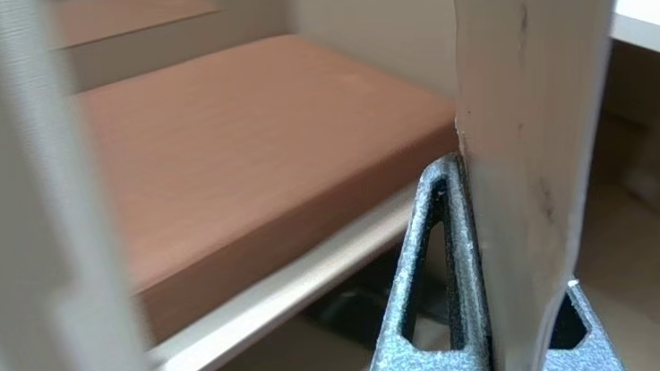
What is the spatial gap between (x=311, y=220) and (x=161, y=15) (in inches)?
20.17

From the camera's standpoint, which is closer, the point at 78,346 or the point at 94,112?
the point at 78,346

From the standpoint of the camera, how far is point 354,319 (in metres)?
1.12

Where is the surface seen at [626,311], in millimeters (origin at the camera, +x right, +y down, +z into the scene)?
(676, 290, 1239)

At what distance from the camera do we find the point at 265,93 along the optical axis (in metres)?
0.97

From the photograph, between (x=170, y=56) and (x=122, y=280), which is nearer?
(x=122, y=280)

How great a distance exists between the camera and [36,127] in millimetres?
328

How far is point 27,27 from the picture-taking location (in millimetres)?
306

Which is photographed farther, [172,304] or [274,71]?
[274,71]

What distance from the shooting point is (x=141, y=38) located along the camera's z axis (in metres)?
1.00

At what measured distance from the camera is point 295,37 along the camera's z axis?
1.18 metres

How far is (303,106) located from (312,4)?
291mm

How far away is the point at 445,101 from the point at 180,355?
567 mm

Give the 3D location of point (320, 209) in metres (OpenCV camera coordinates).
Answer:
(-0.011, 0.033, 0.771)

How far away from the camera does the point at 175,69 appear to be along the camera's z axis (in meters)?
1.05

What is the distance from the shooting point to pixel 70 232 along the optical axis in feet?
1.20

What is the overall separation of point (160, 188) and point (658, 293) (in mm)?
1146

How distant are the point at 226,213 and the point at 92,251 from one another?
0.33 metres

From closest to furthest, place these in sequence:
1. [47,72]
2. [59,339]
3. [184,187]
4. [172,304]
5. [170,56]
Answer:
[47,72], [59,339], [172,304], [184,187], [170,56]

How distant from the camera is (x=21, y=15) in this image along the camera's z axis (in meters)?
0.30

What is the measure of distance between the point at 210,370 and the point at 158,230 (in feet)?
0.55

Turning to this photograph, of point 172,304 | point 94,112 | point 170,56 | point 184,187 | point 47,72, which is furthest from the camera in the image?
point 170,56

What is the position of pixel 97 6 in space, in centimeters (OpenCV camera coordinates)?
(-38.2, -29.6, 103.6)
